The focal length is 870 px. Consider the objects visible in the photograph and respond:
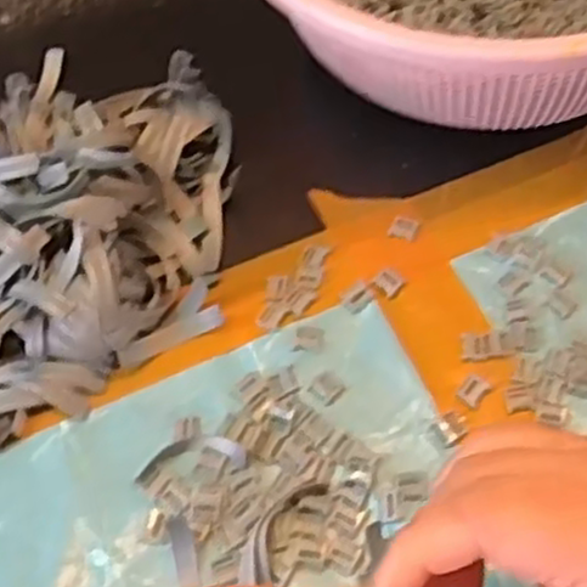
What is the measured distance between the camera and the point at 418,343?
39.3 centimetres

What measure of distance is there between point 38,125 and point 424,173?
0.688 feet

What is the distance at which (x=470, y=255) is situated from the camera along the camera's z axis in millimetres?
413

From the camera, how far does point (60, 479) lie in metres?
0.38

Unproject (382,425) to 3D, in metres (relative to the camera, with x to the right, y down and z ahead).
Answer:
(0.039, 0.055, 0.377)

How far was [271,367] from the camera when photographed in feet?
1.30

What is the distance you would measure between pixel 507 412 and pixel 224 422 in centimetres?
12.0

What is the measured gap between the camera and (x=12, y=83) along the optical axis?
424 millimetres

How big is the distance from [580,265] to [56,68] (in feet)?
1.00

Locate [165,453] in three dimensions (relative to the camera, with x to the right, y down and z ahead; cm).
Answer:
(-5.1, 6.4, 37.9)

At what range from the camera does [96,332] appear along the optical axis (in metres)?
0.39

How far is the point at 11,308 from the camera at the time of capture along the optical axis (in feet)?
1.32

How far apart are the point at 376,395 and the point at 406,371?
1.7cm

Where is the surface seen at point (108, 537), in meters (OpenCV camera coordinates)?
(-0.070, 0.093, 0.366)

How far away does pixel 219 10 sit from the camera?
52.5 cm

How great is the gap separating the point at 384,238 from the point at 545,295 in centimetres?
8.1

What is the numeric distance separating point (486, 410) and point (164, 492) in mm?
136

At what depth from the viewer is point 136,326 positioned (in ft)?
1.30
